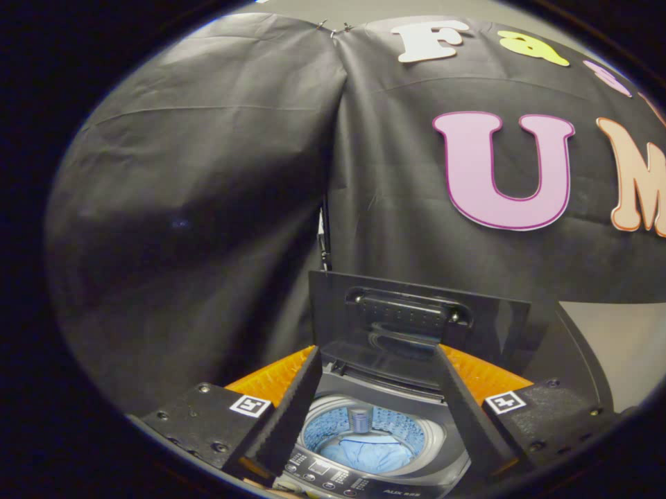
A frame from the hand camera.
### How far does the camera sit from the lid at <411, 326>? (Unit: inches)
approx. 10.9 in

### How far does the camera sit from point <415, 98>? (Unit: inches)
approx. 16.3 in

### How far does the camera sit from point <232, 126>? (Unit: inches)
approx. 13.8 in

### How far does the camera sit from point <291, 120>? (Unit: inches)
approx. 16.8 in

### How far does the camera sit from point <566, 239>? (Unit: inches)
approx. 10.4 in

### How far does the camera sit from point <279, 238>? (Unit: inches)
approx. 19.1 in

